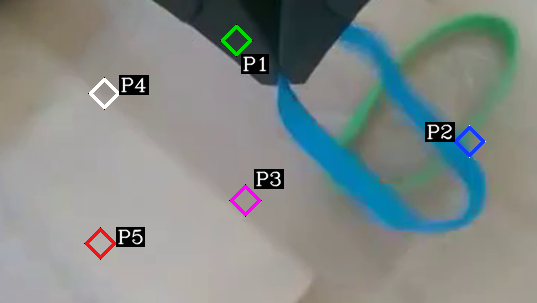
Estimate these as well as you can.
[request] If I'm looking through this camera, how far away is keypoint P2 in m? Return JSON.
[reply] {"value_m": 0.131}
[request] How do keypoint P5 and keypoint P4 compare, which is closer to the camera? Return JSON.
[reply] {"value": "keypoint P5"}
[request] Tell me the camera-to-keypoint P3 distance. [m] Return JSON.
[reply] {"value_m": 0.141}
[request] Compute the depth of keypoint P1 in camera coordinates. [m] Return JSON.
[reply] {"value_m": 0.079}
